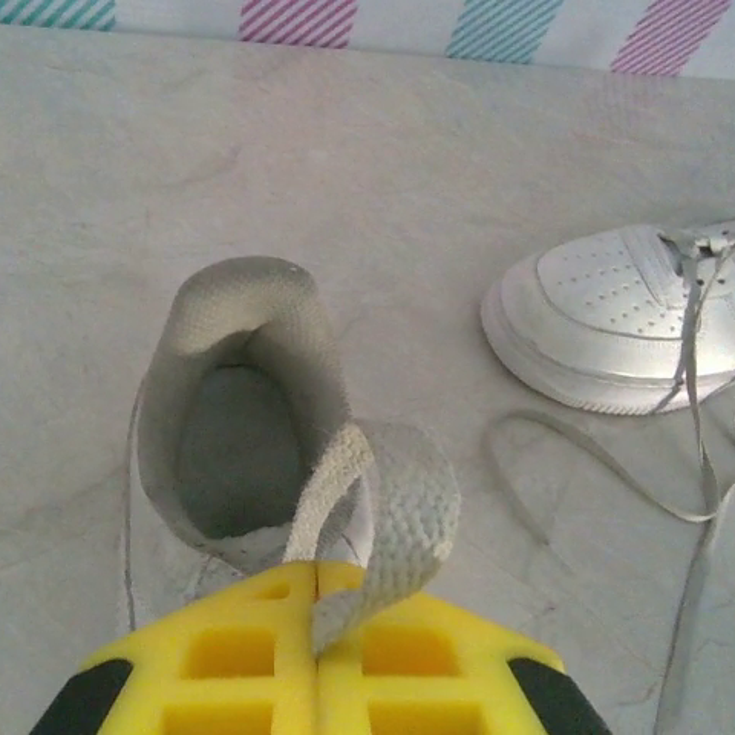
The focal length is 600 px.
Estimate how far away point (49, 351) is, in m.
0.28
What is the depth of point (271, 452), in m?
0.23
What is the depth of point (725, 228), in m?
0.33
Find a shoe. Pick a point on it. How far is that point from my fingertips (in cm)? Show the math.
Where the fingertips would meet: at (319, 597), depth ≈ 9.3 cm
Shoe: at (584, 320), depth ≈ 31.1 cm
Forward = object depth - fingertip depth = 31.1 - 9.3 = 21.8 cm
Right of the fingertips ≈ 13.9 cm
Down from the fingertips ≈ -6.0 cm
Distance = √(forward² + right² + down²) = √(21.8² + 13.9² + (-6.0)²) = 26.5 cm
